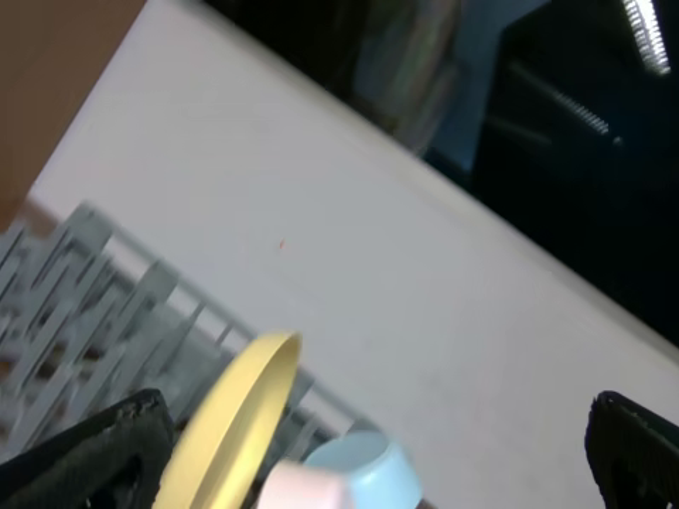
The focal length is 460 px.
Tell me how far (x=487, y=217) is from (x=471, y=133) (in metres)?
0.116

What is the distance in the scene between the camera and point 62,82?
643mm

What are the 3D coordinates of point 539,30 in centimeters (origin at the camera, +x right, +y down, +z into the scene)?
(26.9, -30.2, 59.6)

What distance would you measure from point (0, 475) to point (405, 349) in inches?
23.18

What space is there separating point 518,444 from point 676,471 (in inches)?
24.58

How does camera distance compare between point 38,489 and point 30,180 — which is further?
point 30,180

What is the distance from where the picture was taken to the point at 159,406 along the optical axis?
0.328 ft

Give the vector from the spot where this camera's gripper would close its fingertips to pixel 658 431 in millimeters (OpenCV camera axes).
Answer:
(45, -5, -26)

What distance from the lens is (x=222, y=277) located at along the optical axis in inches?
26.28

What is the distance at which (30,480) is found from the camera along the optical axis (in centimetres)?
6.5

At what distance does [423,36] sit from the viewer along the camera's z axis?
0.623 metres

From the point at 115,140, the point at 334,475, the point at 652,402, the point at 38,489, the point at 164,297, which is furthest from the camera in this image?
the point at 115,140

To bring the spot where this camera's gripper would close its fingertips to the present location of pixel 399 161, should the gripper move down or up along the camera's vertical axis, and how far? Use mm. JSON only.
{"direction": "up", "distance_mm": 160}

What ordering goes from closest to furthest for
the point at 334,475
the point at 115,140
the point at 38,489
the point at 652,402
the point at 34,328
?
1. the point at 38,489
2. the point at 334,475
3. the point at 34,328
4. the point at 652,402
5. the point at 115,140

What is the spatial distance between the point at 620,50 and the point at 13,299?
2.496 feet

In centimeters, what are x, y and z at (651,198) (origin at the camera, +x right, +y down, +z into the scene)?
(41.5, -7.5, 57.8)

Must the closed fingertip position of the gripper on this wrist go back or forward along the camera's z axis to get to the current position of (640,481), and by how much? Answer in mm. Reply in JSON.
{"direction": "back", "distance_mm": 21}

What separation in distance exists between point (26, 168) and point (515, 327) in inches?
28.51

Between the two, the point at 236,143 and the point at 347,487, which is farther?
the point at 236,143

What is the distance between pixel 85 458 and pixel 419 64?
25.23 inches

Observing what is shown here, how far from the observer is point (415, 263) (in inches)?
24.55

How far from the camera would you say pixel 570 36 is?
1.932 feet

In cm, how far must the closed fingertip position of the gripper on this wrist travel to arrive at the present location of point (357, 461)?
33.7

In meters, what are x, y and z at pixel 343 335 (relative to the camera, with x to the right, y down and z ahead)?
(0.006, 0.113, 0.642)

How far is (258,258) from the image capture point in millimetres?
658

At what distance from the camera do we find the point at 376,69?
0.634m

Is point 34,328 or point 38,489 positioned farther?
point 34,328
